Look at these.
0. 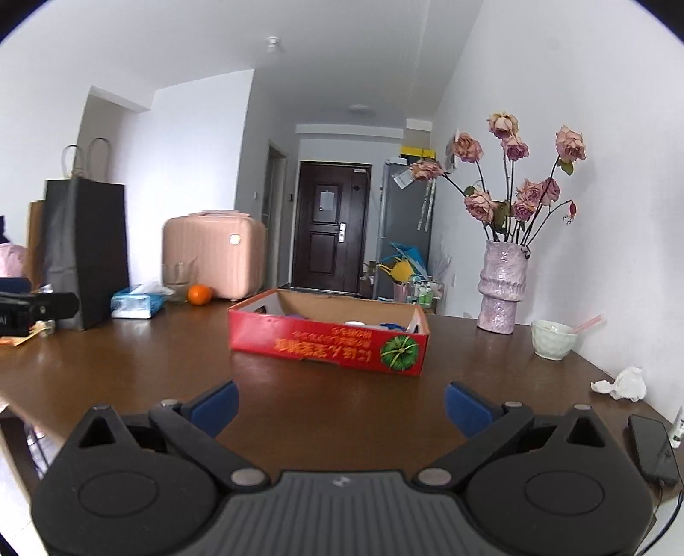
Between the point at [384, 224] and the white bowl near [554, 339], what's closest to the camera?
The white bowl near [554, 339] is nearer.
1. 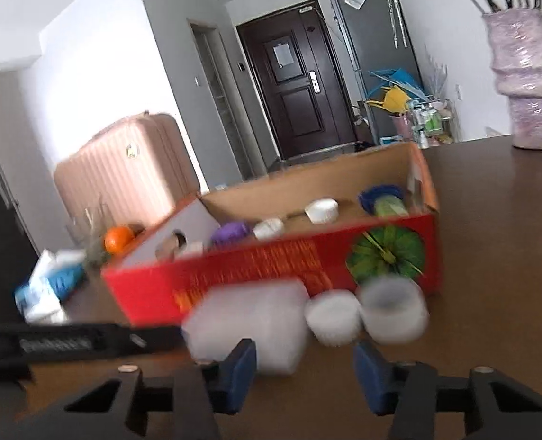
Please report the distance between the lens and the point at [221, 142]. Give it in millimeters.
Approximately 3399 millimeters.
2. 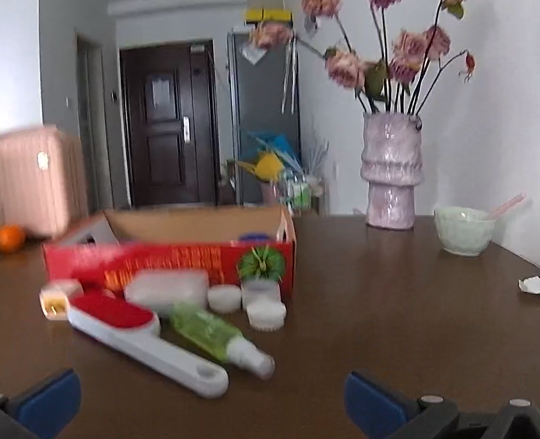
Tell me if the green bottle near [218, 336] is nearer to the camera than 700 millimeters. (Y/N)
Y
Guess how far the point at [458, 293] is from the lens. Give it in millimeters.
481 millimeters from the camera.
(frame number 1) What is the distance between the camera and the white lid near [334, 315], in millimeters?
Depth: 231 millimeters.
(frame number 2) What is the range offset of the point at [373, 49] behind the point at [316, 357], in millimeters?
Looks like 1051 millimeters.
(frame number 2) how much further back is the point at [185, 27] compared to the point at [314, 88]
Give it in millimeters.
The gap is 1897 millimeters.
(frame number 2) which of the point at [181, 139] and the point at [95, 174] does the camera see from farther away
It's the point at [181, 139].
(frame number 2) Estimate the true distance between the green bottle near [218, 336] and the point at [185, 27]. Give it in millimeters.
It comes to 4895 millimeters.
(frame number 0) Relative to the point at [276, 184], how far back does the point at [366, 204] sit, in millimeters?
Roughly 616 millimeters farther from the camera.
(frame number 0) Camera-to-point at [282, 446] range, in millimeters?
Maybe 284 millimeters.
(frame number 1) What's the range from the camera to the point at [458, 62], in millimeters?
Approximately 1432 millimeters.
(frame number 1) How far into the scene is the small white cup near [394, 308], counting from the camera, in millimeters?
It's 204 millimeters away.
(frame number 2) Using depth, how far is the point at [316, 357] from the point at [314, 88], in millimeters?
It comes to 2450 millimeters.
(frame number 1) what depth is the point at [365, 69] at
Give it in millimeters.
2684 millimeters.
